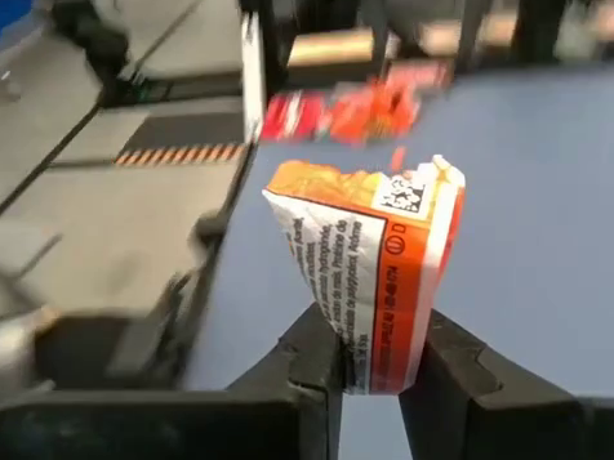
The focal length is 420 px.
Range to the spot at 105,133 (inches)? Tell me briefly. Maybe 96.8 in.
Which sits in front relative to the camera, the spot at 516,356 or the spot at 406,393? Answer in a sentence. The spot at 406,393 sits closer.
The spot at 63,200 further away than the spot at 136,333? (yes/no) yes
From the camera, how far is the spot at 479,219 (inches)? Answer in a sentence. The spot at 479,219 sits about 14.5 in away.
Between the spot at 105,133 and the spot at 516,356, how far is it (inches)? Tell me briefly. About 103.1 in apart.
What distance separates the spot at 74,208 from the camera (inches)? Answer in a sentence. It's 77.8 in away.
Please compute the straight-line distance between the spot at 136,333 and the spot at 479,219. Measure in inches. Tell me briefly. Close to 11.5 in.
